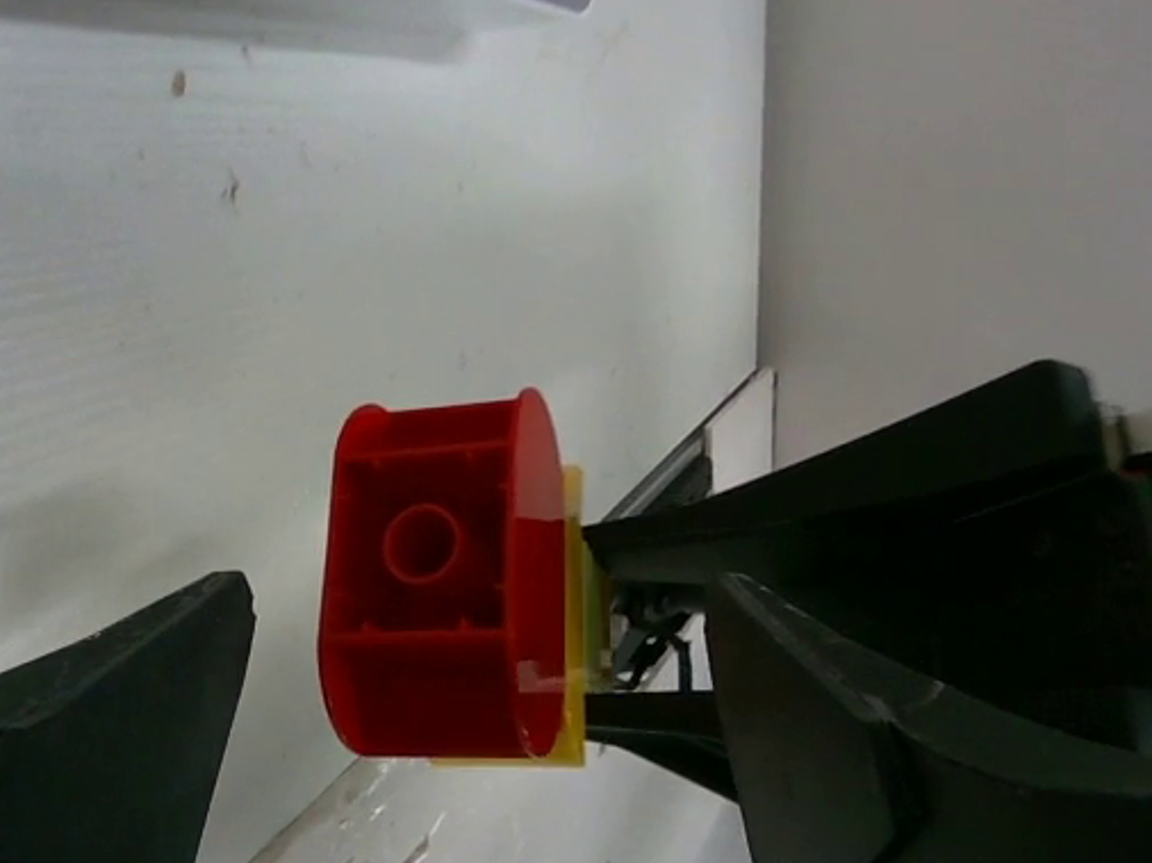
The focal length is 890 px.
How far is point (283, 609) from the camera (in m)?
0.26
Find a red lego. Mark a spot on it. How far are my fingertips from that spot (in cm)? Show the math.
Where the fingertips would meet: at (488, 590), depth ≈ 14.9 cm
Red lego: at (440, 638), depth ≈ 13.2 cm
Forward = object depth - fingertip depth = 13.2 - 14.9 = -1.7 cm
Right of the fingertips ≈ -0.7 cm
Down from the fingertips ≈ 0.5 cm
Total distance = sqrt(forward^2 + right^2 + down^2) = sqrt((-1.7)^2 + (-0.7)^2 + 0.5^2) = 1.9 cm
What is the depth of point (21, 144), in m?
0.17
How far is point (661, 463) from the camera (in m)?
0.55
